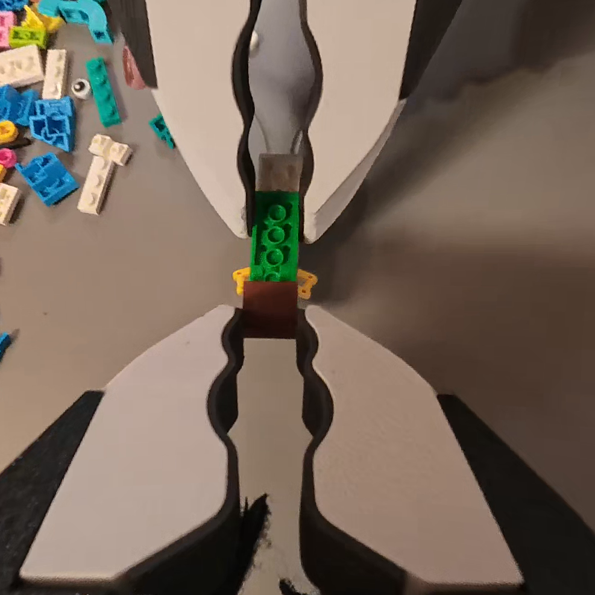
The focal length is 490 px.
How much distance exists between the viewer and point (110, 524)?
0.065m

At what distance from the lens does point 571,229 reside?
198mm

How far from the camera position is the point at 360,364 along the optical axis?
103 mm

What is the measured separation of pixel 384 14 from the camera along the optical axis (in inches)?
5.01

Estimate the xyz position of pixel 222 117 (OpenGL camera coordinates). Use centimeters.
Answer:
(-2.2, 4.9, -14.1)

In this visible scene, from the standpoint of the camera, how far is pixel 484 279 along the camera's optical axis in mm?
192

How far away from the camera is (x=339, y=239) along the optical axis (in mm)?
198

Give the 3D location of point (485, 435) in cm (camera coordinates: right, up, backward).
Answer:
(3.3, -2.5, -8.6)

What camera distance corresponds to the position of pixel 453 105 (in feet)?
0.701

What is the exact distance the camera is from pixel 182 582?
0.210 feet

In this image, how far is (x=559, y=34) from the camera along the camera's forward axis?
8.74 inches

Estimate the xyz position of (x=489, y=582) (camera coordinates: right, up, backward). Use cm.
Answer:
(2.5, -3.8, -6.1)
